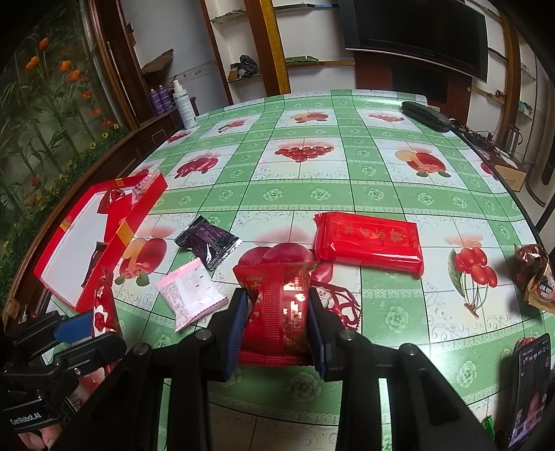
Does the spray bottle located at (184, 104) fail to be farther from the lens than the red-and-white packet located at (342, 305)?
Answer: no
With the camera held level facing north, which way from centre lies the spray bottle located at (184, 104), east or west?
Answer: west
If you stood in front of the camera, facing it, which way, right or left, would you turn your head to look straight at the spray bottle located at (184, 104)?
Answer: right
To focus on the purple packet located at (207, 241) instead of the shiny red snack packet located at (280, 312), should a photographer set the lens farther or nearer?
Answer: farther
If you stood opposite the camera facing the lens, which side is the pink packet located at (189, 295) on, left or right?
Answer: right
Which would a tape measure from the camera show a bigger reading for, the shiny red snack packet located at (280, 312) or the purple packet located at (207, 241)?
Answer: the purple packet
